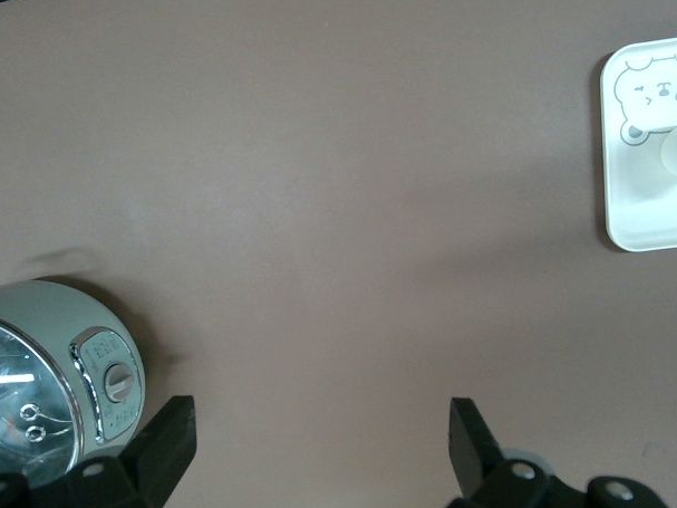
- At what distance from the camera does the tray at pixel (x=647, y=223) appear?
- The camera is 47.6 cm from the tray at pixel (x=647, y=223).
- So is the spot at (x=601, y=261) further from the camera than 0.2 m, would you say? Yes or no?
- yes
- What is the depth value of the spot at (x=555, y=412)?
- Somewhere near 51.6 cm.
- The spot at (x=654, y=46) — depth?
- 44.8 cm or so.
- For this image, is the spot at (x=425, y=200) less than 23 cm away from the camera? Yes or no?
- no
